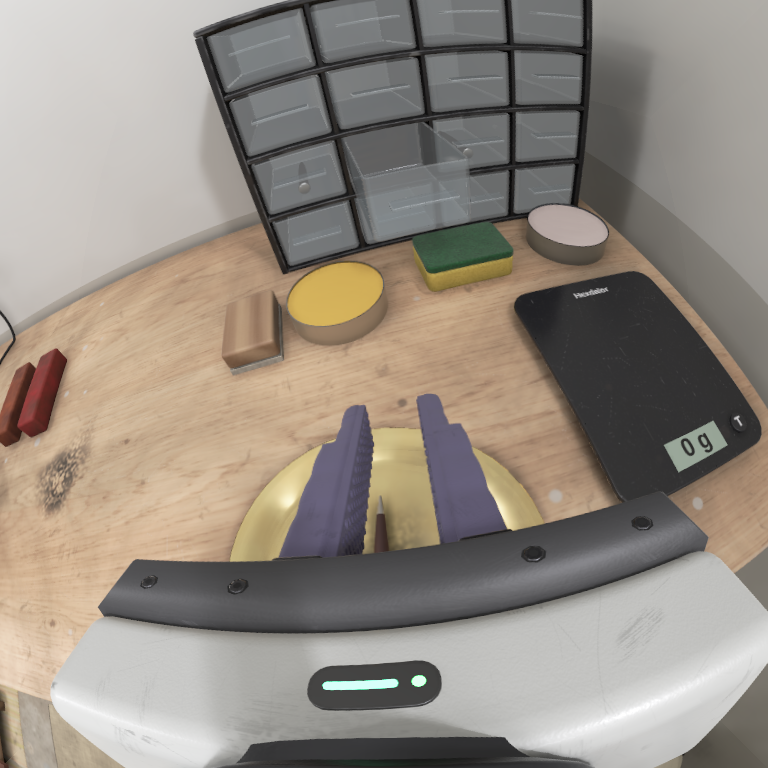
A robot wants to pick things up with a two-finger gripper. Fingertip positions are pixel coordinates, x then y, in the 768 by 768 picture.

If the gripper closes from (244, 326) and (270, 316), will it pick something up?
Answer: No

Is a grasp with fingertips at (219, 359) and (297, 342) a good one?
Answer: Yes

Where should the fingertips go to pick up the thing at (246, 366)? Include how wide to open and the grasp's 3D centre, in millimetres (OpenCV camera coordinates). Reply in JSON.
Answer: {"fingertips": [[219, 352], [295, 326]], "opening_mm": 84, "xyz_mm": [-128, -45, 382]}

